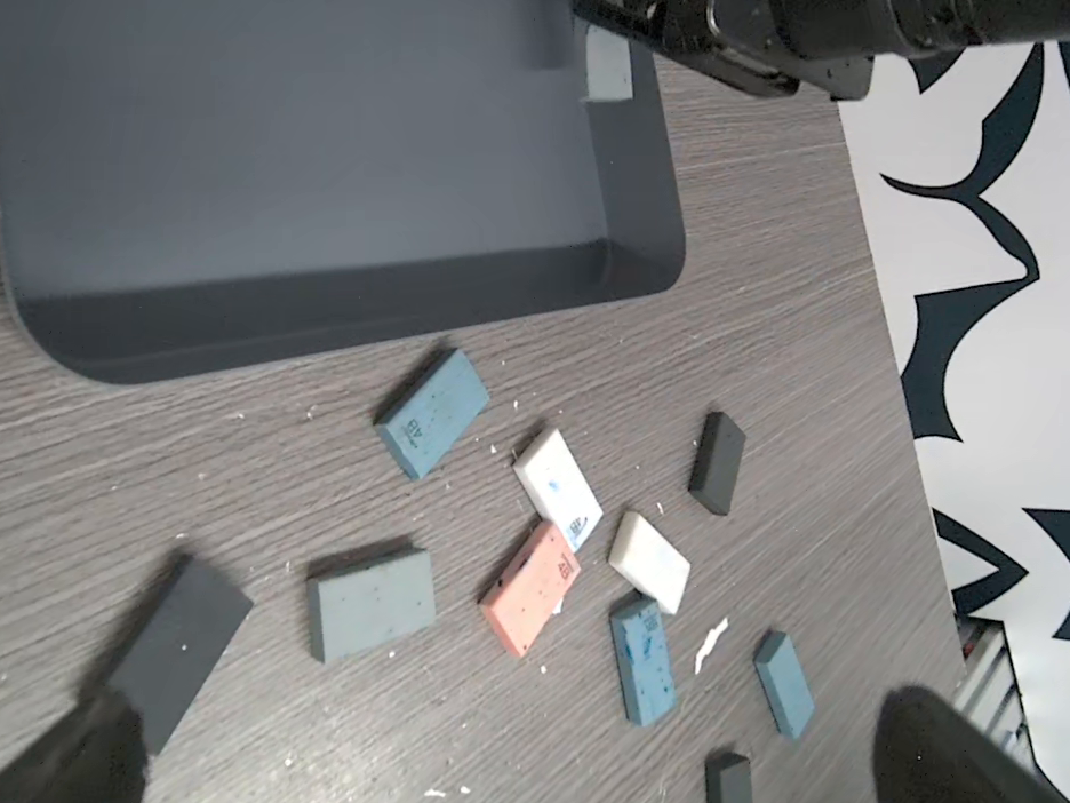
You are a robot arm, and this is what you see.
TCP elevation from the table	170 millimetres.
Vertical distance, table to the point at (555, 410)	0 millimetres.
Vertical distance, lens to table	249 millimetres.
